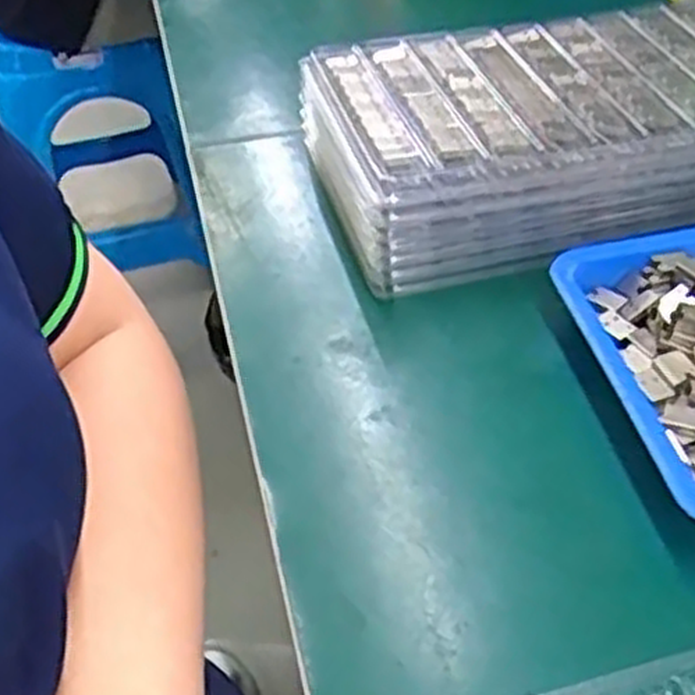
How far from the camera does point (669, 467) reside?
1.131ft

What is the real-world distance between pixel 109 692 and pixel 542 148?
12.86 inches

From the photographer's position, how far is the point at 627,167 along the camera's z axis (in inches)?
18.59

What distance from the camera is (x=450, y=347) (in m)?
0.448

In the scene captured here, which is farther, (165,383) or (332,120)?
(332,120)

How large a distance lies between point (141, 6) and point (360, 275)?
104.4 centimetres

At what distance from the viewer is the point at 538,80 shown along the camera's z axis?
51.4 cm

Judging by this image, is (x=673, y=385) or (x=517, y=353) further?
(x=517, y=353)

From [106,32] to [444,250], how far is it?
1.114 metres

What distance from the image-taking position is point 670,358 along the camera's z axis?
1.294 feet

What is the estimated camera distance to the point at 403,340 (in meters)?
0.456

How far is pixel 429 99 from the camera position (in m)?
0.501

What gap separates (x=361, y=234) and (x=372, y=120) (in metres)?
0.065

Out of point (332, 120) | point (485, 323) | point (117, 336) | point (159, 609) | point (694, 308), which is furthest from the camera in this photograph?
point (332, 120)

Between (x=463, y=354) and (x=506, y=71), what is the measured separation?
18.2cm

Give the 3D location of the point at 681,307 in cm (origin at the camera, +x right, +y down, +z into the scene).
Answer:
(15.2, -1.9, 41.3)

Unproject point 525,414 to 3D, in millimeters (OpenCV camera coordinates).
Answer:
(80, 30, 409)

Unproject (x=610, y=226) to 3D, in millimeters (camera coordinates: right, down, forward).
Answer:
(134, -62, 467)

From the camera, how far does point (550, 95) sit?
50.0 cm

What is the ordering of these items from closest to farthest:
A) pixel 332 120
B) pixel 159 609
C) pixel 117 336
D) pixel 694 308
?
pixel 159 609 → pixel 117 336 → pixel 694 308 → pixel 332 120

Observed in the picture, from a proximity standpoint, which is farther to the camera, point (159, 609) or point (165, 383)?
point (165, 383)

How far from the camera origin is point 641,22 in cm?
57.3

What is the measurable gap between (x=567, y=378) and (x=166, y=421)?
178mm
